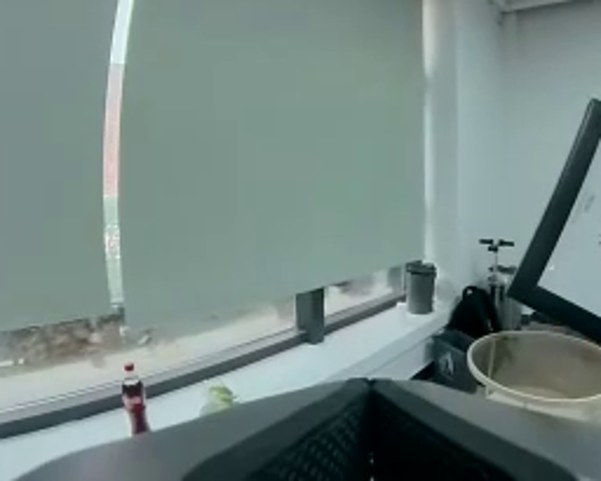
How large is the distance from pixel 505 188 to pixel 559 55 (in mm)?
1216

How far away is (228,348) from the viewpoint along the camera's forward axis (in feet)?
4.873

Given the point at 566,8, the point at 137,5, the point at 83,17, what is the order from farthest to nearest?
the point at 566,8
the point at 137,5
the point at 83,17

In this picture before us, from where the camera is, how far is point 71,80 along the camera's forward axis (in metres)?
0.881

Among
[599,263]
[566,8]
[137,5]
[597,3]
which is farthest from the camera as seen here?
[566,8]

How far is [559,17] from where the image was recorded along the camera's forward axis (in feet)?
6.738

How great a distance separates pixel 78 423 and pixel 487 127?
107.89 inches

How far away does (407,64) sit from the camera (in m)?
1.857

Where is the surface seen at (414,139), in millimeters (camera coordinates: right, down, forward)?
(663, -602, 1967)

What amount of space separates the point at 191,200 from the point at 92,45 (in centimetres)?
55.2

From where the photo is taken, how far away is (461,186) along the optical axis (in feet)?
6.562

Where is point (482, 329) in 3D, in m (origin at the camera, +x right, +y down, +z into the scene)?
(1.083, 0.565, 1.942)

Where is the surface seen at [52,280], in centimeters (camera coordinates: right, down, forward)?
(-68.4, 11.6, 92.0)

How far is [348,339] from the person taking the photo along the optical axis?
66.80 inches

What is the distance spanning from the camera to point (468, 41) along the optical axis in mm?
1964

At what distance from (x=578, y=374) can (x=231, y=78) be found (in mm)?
1869

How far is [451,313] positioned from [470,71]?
1.602m

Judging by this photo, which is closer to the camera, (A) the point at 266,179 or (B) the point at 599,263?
(B) the point at 599,263

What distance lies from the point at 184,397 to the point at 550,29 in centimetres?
344.2

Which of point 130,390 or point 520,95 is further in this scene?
point 520,95

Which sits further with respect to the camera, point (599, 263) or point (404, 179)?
point (404, 179)

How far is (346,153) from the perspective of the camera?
1.606 meters

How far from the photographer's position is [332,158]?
5.074 feet
